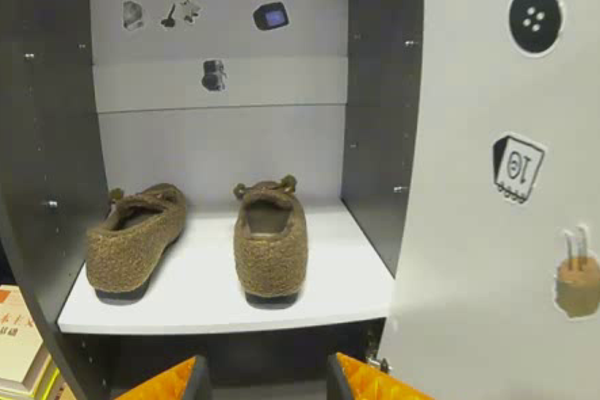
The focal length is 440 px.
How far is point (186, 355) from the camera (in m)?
0.604
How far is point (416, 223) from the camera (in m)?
0.360
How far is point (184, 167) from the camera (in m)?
0.614
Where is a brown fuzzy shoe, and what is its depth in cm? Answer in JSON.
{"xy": [271, 247], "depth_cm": 41.8}
